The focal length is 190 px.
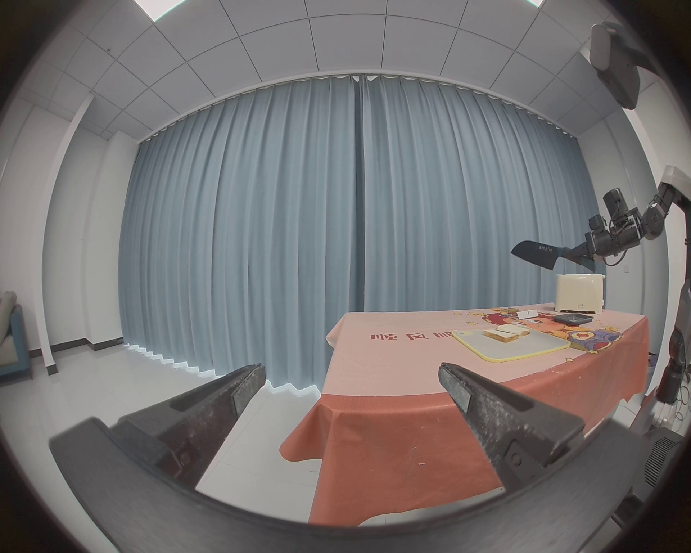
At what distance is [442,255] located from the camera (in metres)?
1.241

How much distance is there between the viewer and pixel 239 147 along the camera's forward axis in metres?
1.309

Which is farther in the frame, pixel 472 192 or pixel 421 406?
pixel 472 192

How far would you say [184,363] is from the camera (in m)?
1.370

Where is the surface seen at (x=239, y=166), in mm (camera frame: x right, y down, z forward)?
(-889, -917, 1319)

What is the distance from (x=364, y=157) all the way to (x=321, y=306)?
43.94 inches

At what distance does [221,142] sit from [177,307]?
1.599 m

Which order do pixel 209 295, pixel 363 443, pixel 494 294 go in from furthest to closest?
pixel 209 295 > pixel 494 294 > pixel 363 443

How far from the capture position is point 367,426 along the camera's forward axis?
177 millimetres

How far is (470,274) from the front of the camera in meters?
1.214

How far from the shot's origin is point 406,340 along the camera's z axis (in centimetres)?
42.7

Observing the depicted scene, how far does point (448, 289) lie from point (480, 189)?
852mm

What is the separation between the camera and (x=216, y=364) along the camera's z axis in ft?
4.362

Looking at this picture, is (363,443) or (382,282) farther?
(382,282)

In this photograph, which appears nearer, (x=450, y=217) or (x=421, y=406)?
(x=421, y=406)

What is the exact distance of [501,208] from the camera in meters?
1.188

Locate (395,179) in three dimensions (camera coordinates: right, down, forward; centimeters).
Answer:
(36.6, -68.8, 123.3)

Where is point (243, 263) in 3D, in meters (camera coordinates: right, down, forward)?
(-0.774, -0.091, 1.322)

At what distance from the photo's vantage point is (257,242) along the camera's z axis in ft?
4.340

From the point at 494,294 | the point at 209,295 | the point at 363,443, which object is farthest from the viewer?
the point at 209,295

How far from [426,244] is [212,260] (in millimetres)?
1663

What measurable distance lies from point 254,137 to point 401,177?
130.9 cm

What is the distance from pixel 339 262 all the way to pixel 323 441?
1.117m
